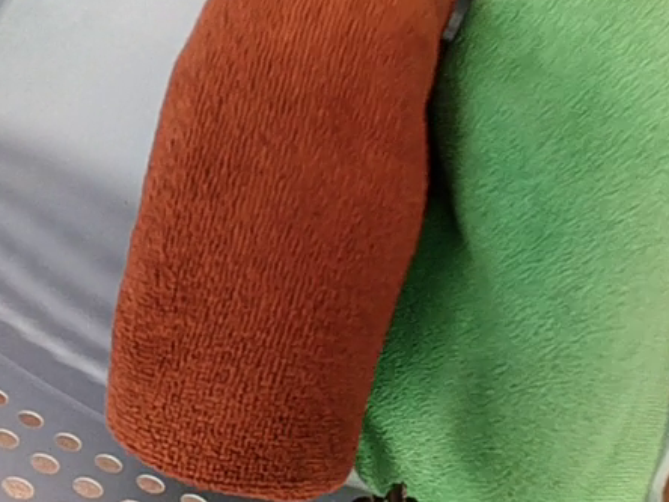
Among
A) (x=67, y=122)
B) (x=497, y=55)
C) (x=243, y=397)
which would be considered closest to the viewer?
(x=243, y=397)

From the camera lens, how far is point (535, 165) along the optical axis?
11.2 cm

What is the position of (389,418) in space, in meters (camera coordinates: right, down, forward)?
(0.013, 0.042, 0.122)

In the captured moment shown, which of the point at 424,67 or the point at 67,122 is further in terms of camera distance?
the point at 67,122

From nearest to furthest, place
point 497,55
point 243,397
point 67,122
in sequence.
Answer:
point 243,397 → point 497,55 → point 67,122

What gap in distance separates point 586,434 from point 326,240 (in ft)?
0.246

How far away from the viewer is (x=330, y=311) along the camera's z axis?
0.103 metres

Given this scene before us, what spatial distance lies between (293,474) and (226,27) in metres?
0.095

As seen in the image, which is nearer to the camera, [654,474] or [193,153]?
[193,153]

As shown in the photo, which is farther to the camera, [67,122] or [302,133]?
[67,122]

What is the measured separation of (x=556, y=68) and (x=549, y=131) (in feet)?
0.055

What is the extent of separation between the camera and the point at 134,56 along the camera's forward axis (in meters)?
0.161

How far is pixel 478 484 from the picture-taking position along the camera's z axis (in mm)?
110

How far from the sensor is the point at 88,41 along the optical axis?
0.522 ft

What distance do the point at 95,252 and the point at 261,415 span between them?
9.7 cm

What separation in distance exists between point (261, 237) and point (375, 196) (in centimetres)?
2.5

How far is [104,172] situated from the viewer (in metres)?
0.162

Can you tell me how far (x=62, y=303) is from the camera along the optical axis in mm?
161

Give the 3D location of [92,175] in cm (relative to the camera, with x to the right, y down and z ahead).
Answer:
(-8.4, -2.5, 16.2)

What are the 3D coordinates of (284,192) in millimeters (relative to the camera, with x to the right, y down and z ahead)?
(-10, -11, 100)

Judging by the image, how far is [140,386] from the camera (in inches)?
3.91

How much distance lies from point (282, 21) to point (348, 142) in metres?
0.030

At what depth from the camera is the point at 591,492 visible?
0.105m
